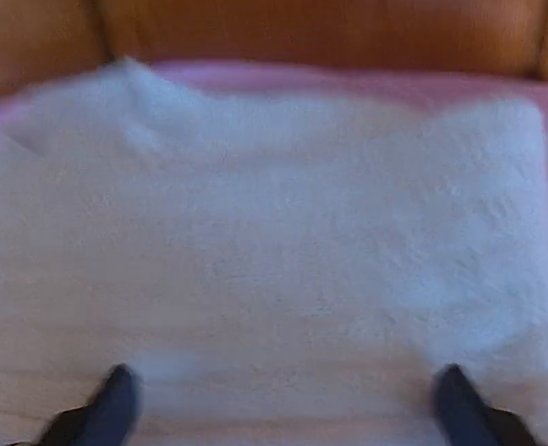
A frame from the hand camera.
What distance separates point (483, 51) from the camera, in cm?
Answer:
I'd estimate 33.1 cm.
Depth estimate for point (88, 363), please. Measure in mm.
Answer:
150 mm or so.
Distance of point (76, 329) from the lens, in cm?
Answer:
Roughly 16.0 cm from the viewpoint.
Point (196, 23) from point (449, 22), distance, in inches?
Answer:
Approximately 8.4 in.
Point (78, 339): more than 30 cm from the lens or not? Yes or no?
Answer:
No.
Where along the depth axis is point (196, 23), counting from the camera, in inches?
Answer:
Approximately 13.1 in.
